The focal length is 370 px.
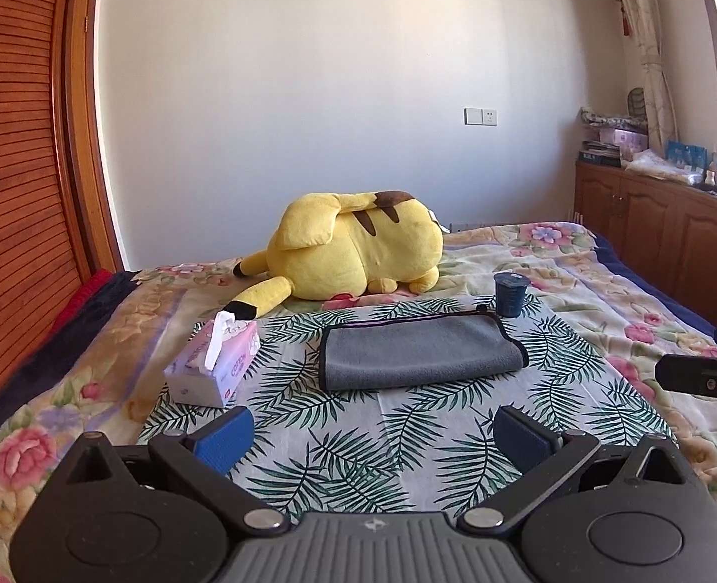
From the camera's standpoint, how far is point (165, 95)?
1426 mm

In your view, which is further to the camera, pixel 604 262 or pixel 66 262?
pixel 604 262

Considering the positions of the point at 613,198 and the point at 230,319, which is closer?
the point at 230,319

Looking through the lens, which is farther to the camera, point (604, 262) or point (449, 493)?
point (604, 262)

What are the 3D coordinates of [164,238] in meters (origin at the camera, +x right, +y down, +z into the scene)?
(-0.987, -0.283, 1.706)

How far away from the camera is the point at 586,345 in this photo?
515 millimetres

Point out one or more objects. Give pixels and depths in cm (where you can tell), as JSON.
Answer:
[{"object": "wooden wardrobe", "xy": [18, 187]}, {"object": "grey towel", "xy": [418, 350], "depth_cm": 53.2}, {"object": "palm-leaf cloth", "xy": [373, 442], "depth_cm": 38.1}, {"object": "yellow plush toy", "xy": [358, 247], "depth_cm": 76.8}, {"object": "dark blue cup", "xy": [511, 295], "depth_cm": 60.3}, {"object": "pink tissue box", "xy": [213, 367], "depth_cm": 44.2}]

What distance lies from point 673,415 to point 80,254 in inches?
48.30

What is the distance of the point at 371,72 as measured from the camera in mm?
1492

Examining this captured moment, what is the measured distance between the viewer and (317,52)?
1.433 m

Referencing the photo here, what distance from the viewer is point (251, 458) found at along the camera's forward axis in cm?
35.5

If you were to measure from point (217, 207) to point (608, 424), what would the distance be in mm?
1742

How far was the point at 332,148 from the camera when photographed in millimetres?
1622

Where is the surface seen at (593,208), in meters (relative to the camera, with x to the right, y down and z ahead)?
(1.188, -0.451, 1.600)

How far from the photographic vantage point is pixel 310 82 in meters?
1.492

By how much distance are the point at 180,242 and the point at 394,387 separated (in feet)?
5.315

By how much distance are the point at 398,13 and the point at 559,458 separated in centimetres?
187.5

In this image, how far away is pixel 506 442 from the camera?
11.7 cm
